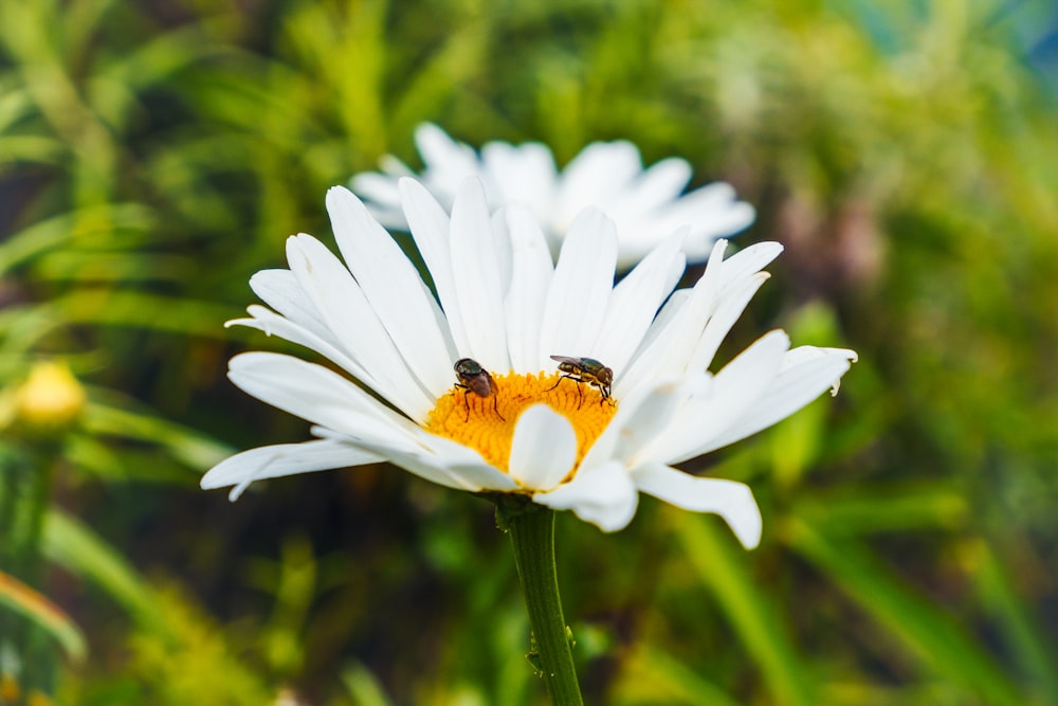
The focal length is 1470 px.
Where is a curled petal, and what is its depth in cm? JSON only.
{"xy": [705, 498], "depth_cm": 13.5}
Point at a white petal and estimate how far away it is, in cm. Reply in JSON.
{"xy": [390, 290], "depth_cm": 16.6}
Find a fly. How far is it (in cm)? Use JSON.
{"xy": [585, 375], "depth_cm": 16.7}
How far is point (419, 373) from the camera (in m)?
0.17
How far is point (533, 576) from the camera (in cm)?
14.3
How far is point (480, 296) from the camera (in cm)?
17.3
